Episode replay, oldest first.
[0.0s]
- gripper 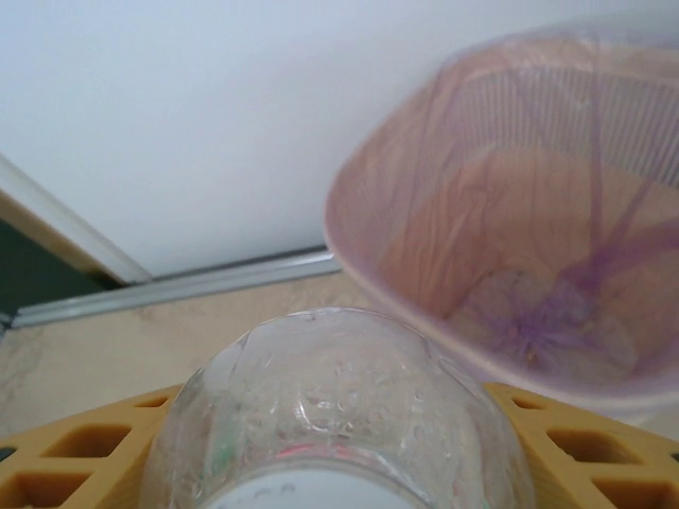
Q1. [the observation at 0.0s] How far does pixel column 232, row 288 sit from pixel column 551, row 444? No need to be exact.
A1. 25 inches or so.

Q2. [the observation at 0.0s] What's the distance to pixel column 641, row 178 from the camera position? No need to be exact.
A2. Depth: 13 inches.

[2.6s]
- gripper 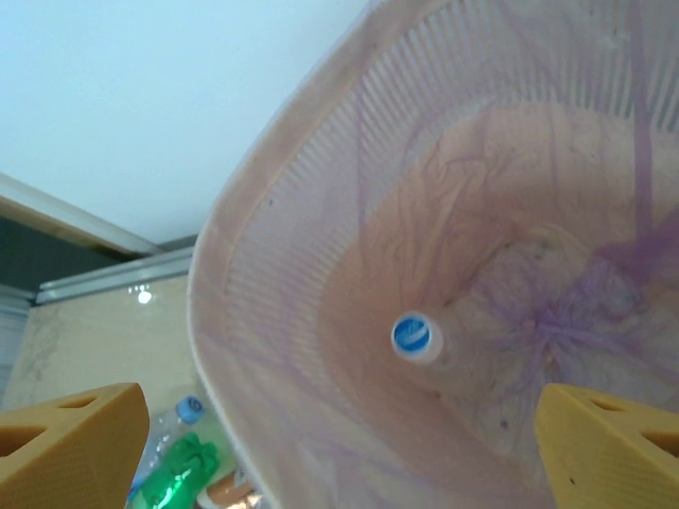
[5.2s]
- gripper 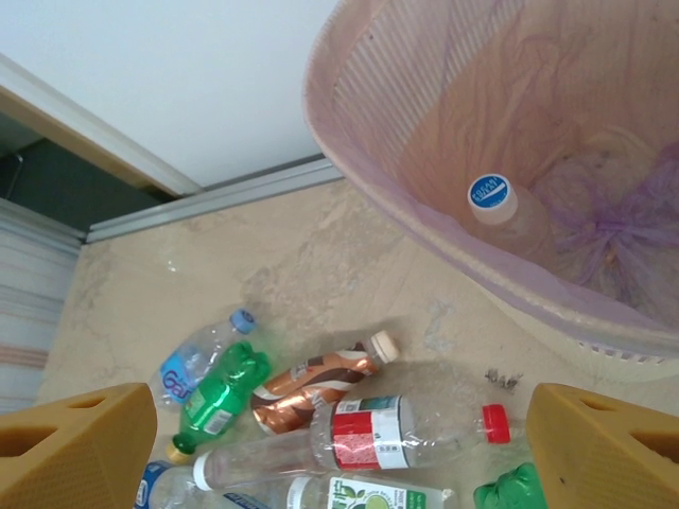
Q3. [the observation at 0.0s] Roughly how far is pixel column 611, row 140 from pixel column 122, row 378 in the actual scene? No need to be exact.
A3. ~27 inches

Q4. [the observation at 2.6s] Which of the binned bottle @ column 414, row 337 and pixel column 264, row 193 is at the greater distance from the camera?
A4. I'd go with the binned bottle @ column 414, row 337.

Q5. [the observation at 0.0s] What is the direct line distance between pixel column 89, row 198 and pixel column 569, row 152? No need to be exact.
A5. Roughly 26 inches in a straight line.

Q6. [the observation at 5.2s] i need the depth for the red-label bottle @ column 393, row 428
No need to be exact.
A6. About 14 inches.

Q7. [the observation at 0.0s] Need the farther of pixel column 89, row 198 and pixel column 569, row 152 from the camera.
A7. I'd go with pixel column 89, row 198.

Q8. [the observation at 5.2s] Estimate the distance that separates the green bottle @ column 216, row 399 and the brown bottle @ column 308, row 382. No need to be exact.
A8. That's roughly 5 inches.

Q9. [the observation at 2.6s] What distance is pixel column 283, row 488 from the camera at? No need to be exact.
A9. Roughly 6 inches from the viewpoint.

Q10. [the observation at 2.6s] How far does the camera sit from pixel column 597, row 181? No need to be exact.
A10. The camera is 12 inches from pixel column 597, row 181.

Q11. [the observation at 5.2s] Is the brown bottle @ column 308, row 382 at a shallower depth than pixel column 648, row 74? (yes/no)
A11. No.

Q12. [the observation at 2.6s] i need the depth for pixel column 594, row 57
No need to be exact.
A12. About 8 inches.

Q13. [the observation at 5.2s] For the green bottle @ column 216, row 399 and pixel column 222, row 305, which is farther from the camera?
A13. It would be pixel column 222, row 305.

